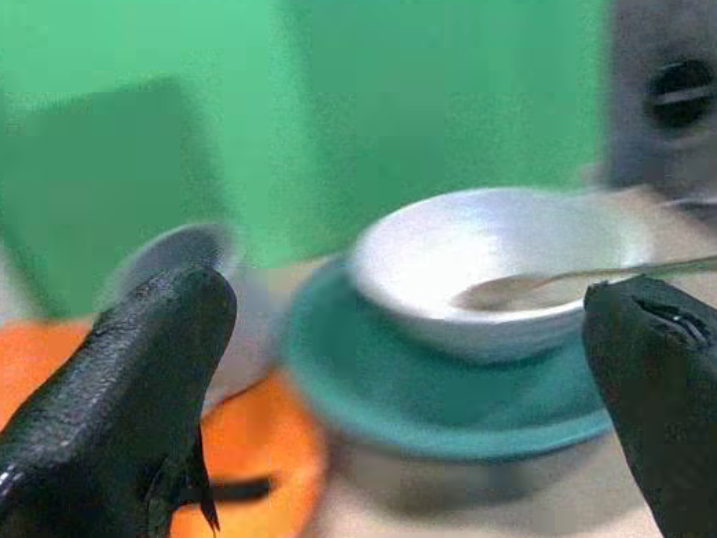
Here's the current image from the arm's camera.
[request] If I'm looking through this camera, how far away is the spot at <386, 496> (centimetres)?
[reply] 27.3 cm
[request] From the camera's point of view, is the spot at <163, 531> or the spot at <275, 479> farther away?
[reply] The spot at <275, 479>
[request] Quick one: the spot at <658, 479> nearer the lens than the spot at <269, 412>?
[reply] Yes
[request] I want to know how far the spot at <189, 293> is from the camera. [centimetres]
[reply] 8.5 cm
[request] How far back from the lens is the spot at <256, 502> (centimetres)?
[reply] 26.5 cm
